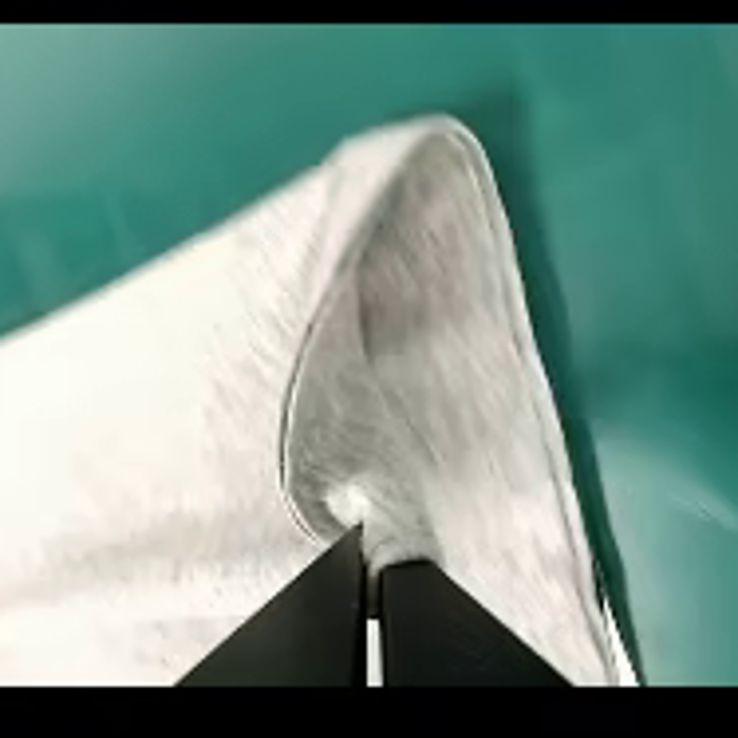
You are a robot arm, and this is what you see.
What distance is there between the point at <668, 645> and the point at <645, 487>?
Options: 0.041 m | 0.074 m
0.041 m
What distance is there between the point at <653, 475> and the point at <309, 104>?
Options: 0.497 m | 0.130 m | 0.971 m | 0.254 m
0.130 m
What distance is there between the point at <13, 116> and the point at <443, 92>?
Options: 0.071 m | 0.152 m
0.152 m
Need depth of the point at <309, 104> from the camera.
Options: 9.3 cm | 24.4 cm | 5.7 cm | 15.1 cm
24.4 cm
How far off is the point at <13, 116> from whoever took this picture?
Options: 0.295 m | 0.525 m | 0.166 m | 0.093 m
0.295 m
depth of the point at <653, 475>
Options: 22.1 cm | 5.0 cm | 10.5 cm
22.1 cm
